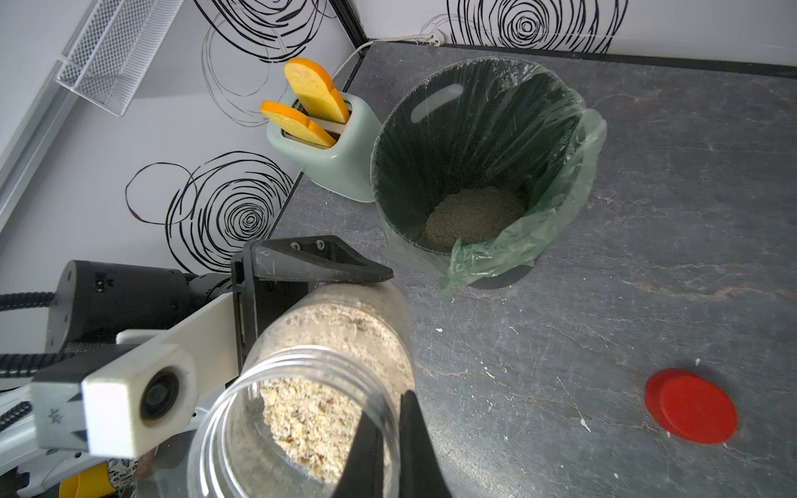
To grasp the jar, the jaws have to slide left.
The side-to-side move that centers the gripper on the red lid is 33.5 cm right.
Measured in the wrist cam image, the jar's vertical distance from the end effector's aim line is 1.0 cm up.
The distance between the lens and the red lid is 31.5 cm.
